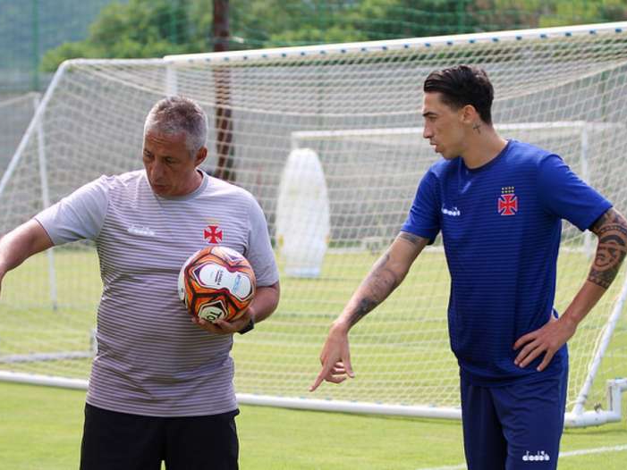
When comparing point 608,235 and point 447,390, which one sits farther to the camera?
point 447,390

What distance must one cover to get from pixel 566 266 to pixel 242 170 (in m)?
3.95

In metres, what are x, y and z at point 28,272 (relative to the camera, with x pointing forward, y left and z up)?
(40.07, 4.76, -0.62)

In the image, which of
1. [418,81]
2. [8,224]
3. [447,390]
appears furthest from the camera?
[8,224]

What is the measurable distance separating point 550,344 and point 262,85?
50.5 feet

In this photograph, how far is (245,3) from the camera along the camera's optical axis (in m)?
47.3

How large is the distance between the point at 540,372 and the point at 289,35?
32724 millimetres

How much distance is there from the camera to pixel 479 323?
8.55m

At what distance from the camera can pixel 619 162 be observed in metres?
21.3

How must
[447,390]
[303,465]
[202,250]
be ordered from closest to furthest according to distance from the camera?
[202,250]
[303,465]
[447,390]

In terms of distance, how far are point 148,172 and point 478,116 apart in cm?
123

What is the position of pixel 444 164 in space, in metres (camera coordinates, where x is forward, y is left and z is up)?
(8.95, -0.49, 0.26)

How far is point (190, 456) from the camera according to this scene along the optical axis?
829cm

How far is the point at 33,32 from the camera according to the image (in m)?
53.8

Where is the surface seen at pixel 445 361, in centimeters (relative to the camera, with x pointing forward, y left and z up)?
(1997, -110, -105)

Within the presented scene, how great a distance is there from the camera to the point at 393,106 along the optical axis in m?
24.2

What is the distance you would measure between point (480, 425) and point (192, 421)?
1.06m

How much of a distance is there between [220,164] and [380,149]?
5.63 metres

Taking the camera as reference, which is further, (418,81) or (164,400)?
(418,81)

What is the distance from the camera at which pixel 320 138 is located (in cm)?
3161

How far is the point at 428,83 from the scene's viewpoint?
8.67m

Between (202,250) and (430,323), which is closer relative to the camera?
(202,250)

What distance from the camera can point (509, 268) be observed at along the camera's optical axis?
27.6 ft
